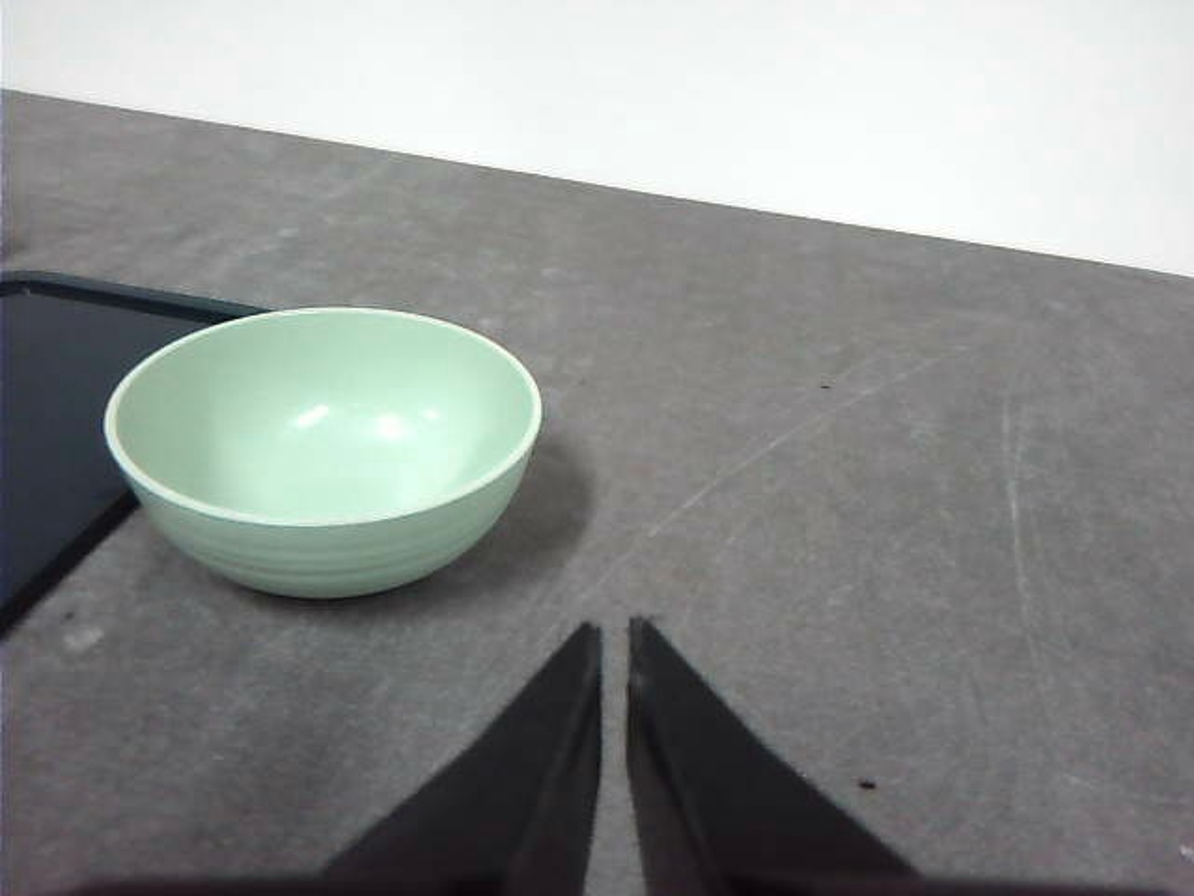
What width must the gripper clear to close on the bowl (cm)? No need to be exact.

12

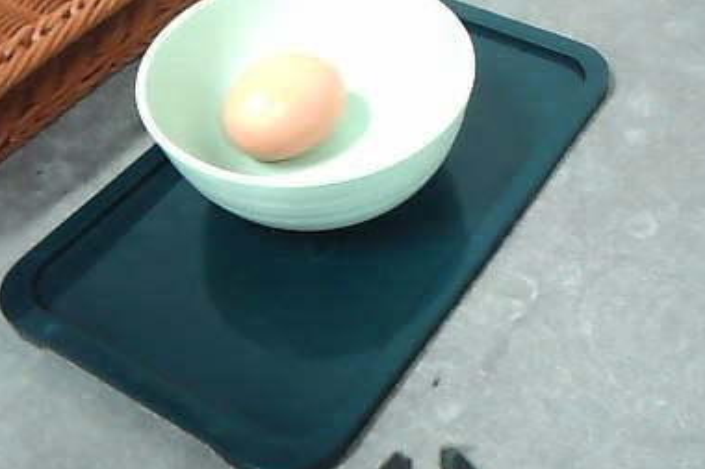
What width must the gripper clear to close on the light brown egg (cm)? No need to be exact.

6

